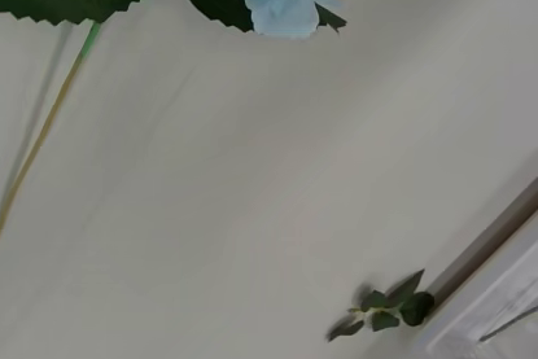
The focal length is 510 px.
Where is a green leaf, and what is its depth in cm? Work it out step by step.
Location: (415, 309)
Endpoints: (405, 322), (429, 293)
Size in the image = sqrt((429 - 405)^2 + (322 - 293)^2) = 38 px
True size ≈ 4.5 cm
Distance = focal length * true size / size in the image = 510 * 4.5 / 38 = 60.4 cm
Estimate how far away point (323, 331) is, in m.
0.54
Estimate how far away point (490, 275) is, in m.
0.55
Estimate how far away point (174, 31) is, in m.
0.27
